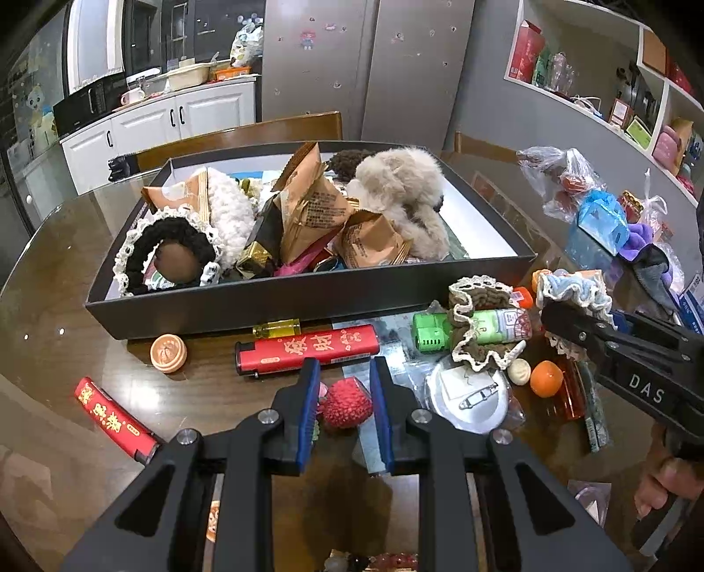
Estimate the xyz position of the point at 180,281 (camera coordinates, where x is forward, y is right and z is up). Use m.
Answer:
(0.155, -0.109, 0.008)

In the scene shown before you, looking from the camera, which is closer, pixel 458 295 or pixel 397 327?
pixel 458 295

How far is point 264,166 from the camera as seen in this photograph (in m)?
0.274

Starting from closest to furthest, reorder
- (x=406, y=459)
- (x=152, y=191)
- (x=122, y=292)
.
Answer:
(x=406, y=459) → (x=122, y=292) → (x=152, y=191)

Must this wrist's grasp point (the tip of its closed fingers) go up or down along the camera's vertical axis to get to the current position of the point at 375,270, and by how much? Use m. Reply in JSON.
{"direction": "up", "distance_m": 0.047}

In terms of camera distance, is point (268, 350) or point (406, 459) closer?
point (406, 459)

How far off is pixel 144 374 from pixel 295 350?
102mm

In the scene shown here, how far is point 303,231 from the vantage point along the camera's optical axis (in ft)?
0.479

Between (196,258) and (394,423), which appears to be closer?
(394,423)

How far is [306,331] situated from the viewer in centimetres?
16.5

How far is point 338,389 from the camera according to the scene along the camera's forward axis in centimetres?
11.6

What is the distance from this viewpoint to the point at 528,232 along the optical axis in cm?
28.2

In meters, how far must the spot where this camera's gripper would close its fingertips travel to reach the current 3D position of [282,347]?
0.036

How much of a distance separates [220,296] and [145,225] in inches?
2.77

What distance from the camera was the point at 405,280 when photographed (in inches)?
6.04

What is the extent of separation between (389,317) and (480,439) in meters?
0.114

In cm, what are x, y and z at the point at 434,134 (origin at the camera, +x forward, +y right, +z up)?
(114.9, 44.9, 80.9)

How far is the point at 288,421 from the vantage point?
0.076 m

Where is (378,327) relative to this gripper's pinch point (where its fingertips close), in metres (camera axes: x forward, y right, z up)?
(0.042, 0.022, 0.014)

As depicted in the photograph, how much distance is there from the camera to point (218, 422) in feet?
0.401

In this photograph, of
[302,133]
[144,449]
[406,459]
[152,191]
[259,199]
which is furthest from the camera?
[302,133]

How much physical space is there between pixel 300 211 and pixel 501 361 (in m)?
0.143

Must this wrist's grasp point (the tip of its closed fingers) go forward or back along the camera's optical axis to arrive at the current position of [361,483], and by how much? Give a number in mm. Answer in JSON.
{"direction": "back", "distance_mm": 20}

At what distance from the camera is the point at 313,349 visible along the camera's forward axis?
0.143 metres

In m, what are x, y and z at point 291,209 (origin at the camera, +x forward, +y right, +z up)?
(0.143, -0.030, 0.047)

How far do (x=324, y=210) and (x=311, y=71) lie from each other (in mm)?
1085

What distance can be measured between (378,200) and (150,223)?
151 mm
